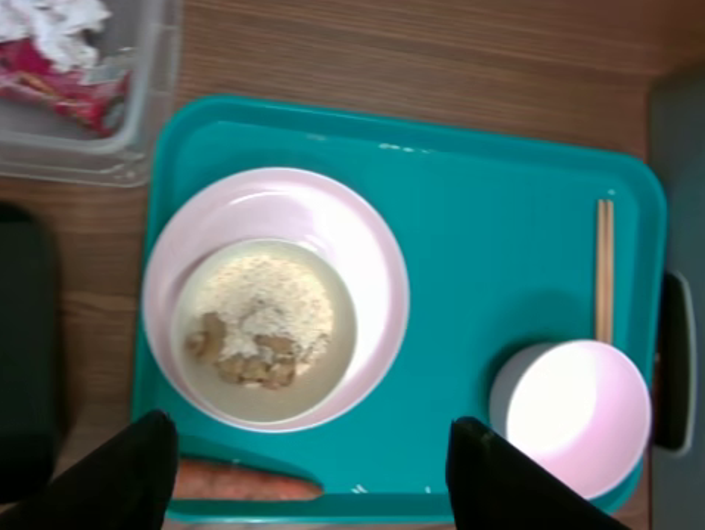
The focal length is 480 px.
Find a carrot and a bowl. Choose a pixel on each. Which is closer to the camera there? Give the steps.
Carrot: at (216, 480), depth ≈ 33.3 cm
Bowl: at (570, 397), depth ≈ 38.6 cm
Compare the depths: 33.3 < 38.6
Closer to the camera: carrot
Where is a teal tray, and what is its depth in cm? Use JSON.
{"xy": [484, 197], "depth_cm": 38.6}
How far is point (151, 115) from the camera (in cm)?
32.9
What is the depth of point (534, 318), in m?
0.397
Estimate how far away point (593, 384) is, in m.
0.379
